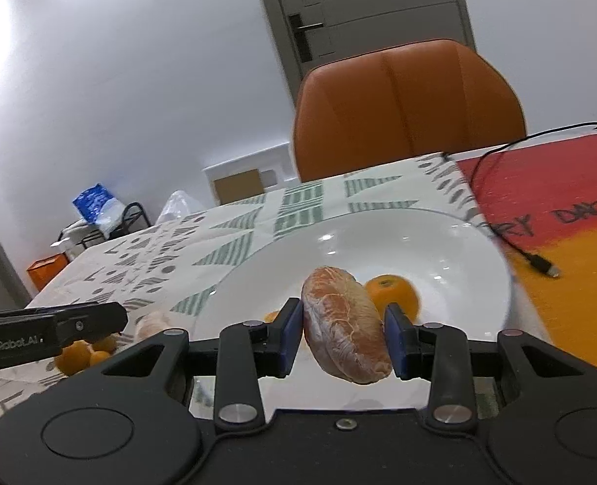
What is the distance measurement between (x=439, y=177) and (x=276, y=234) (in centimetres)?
19.2

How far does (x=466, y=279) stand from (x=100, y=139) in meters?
2.08

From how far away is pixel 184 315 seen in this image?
323 mm

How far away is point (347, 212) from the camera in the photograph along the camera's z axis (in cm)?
39.8

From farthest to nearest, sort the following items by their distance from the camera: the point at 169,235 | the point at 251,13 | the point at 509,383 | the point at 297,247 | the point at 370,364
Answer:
1. the point at 251,13
2. the point at 169,235
3. the point at 297,247
4. the point at 370,364
5. the point at 509,383

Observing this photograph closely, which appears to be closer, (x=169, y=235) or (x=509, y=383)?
(x=509, y=383)

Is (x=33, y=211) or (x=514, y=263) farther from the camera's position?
(x=33, y=211)

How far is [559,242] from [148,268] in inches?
17.79

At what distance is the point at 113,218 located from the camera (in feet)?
5.96

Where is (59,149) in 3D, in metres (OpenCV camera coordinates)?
(-1.490, -0.528, 1.843)

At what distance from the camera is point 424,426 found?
5.4cm

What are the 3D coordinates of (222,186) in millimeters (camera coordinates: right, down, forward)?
(-384, -274, 1791)

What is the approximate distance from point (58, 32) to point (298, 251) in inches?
85.78

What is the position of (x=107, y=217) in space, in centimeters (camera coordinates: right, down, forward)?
(-105.0, -12.0, 180.6)

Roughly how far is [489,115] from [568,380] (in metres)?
0.72

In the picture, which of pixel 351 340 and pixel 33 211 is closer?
pixel 351 340

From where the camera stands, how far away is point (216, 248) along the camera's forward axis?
1.396 ft

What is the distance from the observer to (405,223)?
278 millimetres

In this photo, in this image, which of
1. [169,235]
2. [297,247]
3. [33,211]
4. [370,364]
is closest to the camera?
[370,364]

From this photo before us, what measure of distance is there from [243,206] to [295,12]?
1295 millimetres

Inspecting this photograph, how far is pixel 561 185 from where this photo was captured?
311mm

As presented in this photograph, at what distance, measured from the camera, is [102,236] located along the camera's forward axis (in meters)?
1.95

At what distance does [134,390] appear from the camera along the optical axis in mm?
63
